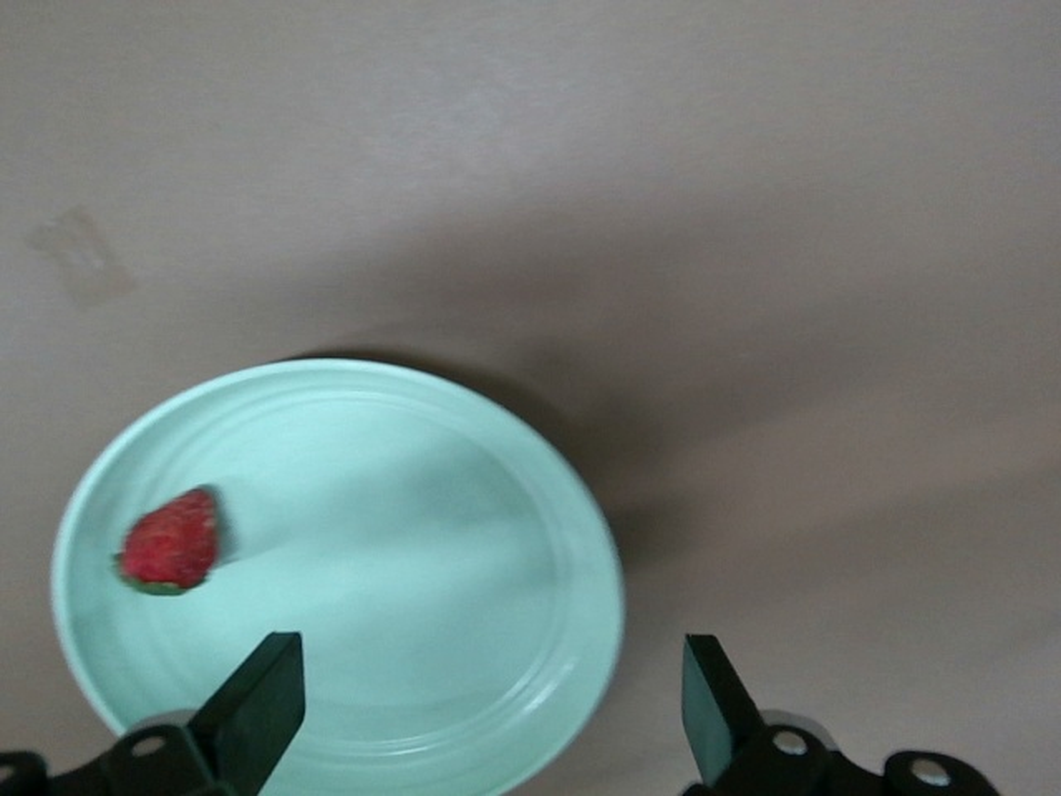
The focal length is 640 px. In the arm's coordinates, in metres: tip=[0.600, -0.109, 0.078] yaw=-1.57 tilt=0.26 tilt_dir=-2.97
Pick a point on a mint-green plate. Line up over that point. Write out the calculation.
Mint-green plate: pixel (415, 531)
Spot straight below the gripper: (497, 503)
Offset right in the image ≈ -0.032 m
Offset up in the image ≈ -0.012 m
Image right, in the arm's axes = (cos(yaw), sin(yaw)) = (cos(-1.57), sin(-1.57)) = (0.001, -1.000)
Image up, in the arm's axes = (-sin(yaw), cos(yaw)) = (1.000, 0.001)
Move = offset right · image right + offset up · image up = -0.032 · (0.001, -1.000) + (-0.012) · (1.000, 0.001) = (-0.012, 0.032) m
Target = tip + move = (0.600, -0.109) + (-0.012, 0.032) = (0.588, -0.077) m
Length of the move = √((-0.012)² + 0.032²) = 0.034 m
Lined up already (within 0.02 m)? 0.034 ≥ 0.02, so no
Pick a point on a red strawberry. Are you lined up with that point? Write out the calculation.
Red strawberry: pixel (168, 556)
Spot straight below the gripper: (497, 503)
Offset right in the image ≈ -0.110 m
Offset up in the image ≈ -0.003 m
Image right, in the arm's axes = (cos(yaw), sin(yaw)) = (cos(-1.57), sin(-1.57)) = (0.001, -1.000)
Image up, in the arm's axes = (-sin(yaw), cos(yaw)) = (1.000, 0.001)
Move = offset right · image right + offset up · image up = -0.110 · (0.001, -1.000) + (-0.003) · (1.000, 0.001) = (-0.003, 0.110) m
Target = tip + move = (0.600, -0.109) + (-0.003, 0.110) = (0.597, 0.001) m
Length of the move = √((-0.003)² + 0.110²) = 0.110 m
Lined up (within 0.02 m)? 0.110 ≥ 0.02, so no
